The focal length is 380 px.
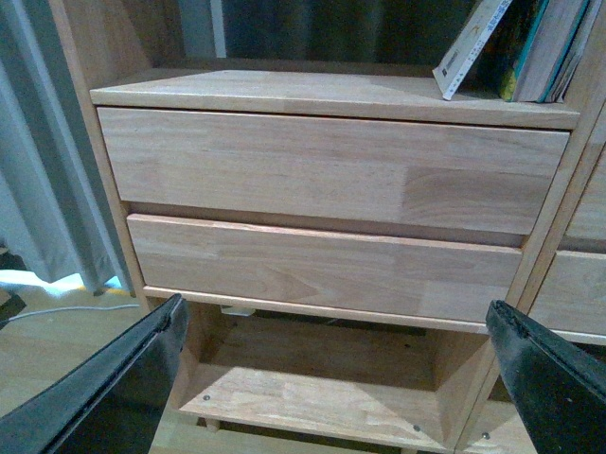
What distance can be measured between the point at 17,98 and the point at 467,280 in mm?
1032

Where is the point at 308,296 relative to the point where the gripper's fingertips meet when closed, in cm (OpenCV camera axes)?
(-0.1, 7.5, 46.3)

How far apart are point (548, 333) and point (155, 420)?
9.2 cm

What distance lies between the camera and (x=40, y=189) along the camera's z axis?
1073mm

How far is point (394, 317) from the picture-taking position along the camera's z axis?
55.9 cm

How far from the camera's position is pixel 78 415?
6.1cm

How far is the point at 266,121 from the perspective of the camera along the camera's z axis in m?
0.433

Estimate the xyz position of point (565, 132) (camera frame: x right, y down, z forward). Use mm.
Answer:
(278, -105, 396)

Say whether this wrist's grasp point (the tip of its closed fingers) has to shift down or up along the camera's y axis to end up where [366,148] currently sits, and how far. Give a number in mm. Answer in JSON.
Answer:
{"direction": "up", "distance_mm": 116}

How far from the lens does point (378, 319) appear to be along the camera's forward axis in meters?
0.565

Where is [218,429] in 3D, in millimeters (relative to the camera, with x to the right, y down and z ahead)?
(-190, 447, 846)

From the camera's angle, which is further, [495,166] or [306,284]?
[306,284]

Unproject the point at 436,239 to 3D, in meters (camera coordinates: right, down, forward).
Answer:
(0.175, 0.011, 0.496)

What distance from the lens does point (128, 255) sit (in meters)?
0.579

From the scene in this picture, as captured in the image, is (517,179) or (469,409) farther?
(469,409)

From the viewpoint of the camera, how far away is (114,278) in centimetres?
127.3

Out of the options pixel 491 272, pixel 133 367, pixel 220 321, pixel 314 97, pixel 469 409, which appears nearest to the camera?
pixel 133 367

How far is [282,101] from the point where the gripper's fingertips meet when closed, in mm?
361

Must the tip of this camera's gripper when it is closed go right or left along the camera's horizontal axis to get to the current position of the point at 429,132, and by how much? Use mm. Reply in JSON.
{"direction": "right", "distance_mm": 130}

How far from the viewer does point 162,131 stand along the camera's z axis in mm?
460

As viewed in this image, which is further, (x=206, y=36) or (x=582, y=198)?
(x=206, y=36)

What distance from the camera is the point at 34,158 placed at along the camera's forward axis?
0.957 metres

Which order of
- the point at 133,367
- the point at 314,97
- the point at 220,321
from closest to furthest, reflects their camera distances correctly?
the point at 133,367
the point at 314,97
the point at 220,321

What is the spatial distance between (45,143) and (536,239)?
1.106m

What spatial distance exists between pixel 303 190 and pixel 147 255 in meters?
0.273

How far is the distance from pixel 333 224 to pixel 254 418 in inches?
19.55

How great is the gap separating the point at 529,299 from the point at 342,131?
1.139 feet
